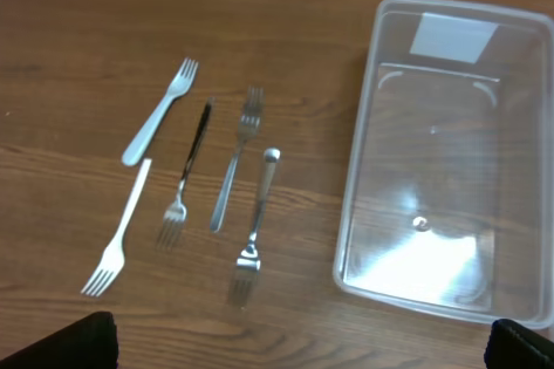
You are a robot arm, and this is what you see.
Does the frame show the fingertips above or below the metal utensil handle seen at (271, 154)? Below
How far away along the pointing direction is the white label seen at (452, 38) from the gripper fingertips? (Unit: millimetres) 399
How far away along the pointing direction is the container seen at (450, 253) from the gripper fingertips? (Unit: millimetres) 277
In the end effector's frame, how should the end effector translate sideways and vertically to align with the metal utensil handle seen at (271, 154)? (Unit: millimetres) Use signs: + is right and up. (-41, -83)
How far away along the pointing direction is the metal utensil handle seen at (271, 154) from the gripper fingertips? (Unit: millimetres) 364
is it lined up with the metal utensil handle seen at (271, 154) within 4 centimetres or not No
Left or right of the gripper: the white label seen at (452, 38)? right
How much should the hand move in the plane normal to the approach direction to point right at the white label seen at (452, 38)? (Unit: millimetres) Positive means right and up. (169, 45)
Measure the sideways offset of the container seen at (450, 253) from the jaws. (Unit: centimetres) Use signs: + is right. 16.0
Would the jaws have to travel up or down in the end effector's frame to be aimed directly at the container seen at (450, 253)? down
